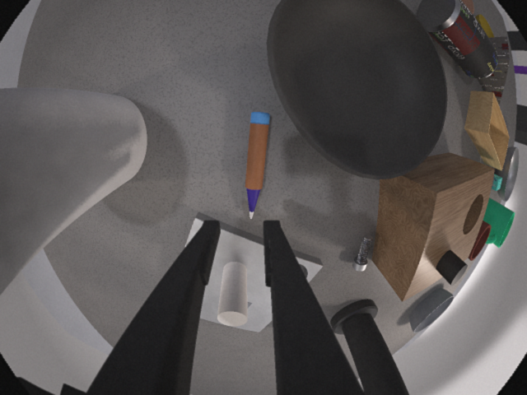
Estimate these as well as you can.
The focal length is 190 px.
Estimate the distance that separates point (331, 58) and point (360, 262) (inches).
9
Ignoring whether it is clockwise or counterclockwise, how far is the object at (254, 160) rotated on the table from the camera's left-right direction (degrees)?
84
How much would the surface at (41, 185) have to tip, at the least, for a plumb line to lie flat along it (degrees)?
1
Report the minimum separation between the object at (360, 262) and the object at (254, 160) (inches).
5
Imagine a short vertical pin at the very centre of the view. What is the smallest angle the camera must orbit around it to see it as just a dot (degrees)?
23
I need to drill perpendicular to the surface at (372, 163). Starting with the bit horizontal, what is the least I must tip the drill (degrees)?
28
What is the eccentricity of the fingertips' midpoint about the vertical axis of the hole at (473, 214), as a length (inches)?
10
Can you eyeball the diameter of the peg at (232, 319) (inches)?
1
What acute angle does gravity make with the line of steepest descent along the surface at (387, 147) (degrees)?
42
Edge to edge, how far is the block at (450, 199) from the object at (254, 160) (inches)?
5
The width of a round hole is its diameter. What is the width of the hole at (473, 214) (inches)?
2
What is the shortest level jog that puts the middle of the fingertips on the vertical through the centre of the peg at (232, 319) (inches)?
3
